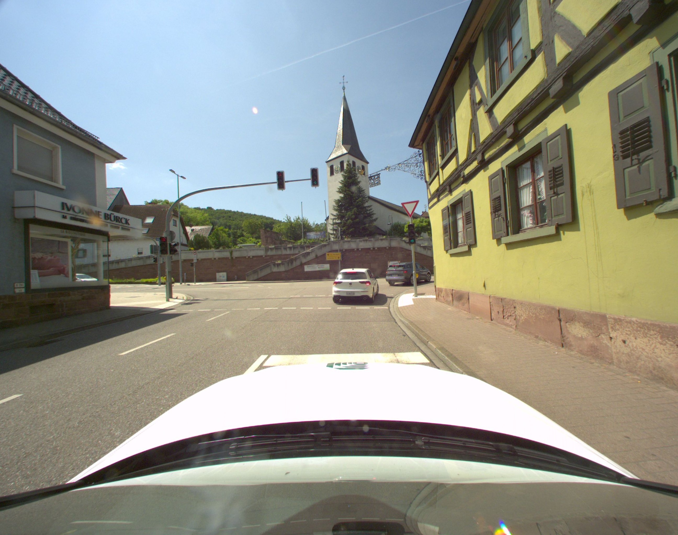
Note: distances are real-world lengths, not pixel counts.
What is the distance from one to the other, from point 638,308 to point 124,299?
742 inches

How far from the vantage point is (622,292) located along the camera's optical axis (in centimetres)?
302

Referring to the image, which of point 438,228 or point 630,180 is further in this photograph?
point 438,228

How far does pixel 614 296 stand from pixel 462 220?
461 cm

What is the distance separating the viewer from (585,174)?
11.1 feet

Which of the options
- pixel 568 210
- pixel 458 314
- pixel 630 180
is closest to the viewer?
pixel 630 180

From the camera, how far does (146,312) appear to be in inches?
384

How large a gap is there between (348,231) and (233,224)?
4760 centimetres

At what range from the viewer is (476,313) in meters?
6.54

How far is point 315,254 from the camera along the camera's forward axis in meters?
35.2

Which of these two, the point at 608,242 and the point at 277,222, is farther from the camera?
the point at 277,222

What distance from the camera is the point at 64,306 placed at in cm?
865

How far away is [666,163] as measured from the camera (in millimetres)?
2531

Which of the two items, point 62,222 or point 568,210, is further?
point 62,222

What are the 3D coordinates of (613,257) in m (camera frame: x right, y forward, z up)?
(3.31, 3.11, 0.10)

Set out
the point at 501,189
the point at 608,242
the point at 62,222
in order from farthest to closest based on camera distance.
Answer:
the point at 62,222, the point at 501,189, the point at 608,242

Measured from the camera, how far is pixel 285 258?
38097 millimetres

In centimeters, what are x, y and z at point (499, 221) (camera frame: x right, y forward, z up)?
(327, 533, 93)

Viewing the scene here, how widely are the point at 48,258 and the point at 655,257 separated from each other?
48.1 ft

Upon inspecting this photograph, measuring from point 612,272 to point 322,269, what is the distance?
1287 inches

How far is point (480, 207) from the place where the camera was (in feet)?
20.1

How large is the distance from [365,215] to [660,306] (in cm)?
4001

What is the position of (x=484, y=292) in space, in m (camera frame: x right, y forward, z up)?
(3.43, 6.19, -0.63)
